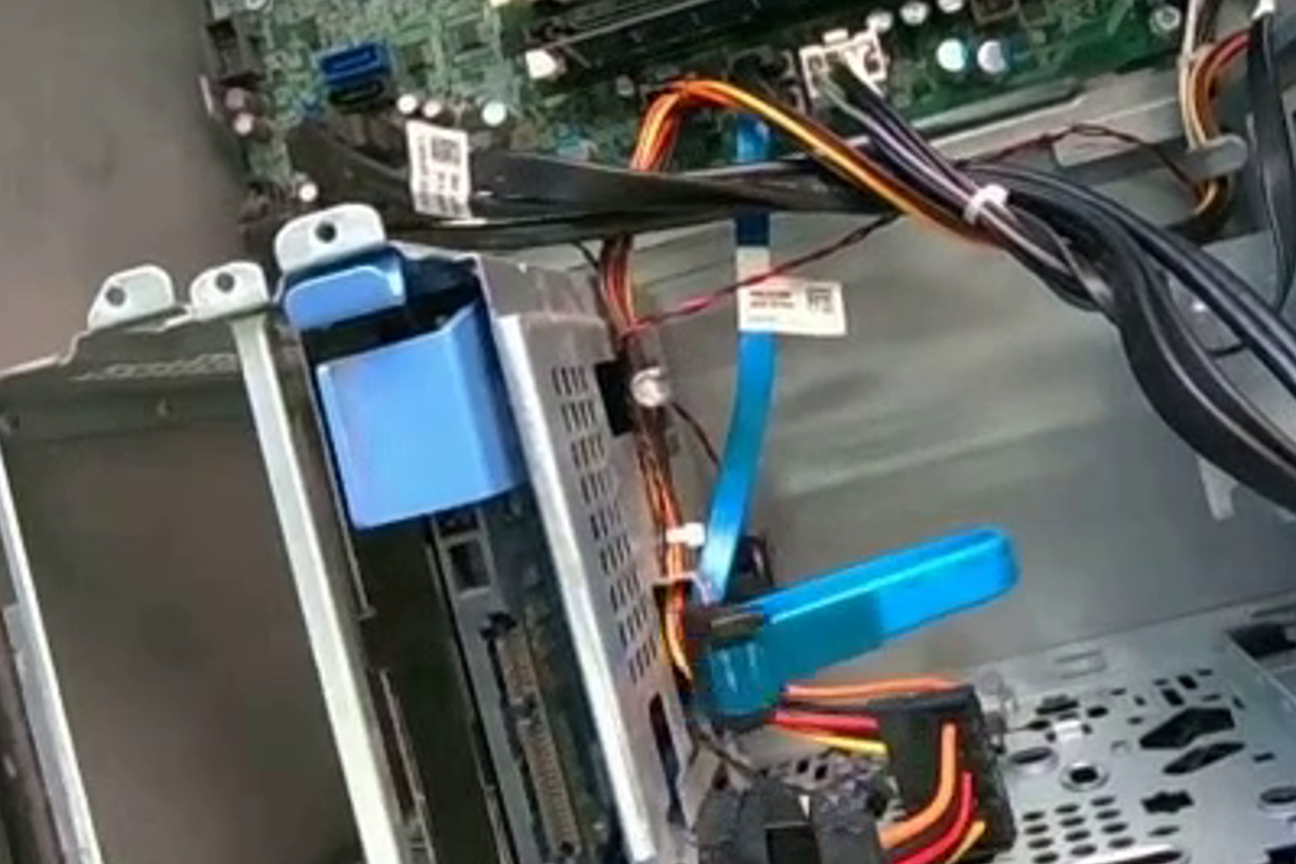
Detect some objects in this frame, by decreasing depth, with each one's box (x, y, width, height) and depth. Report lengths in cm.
1. yellow cable: [672, 81, 293, 153]; 28.8 cm
2. black cable bundle: [289, 120, 585, 130]; 27.0 cm

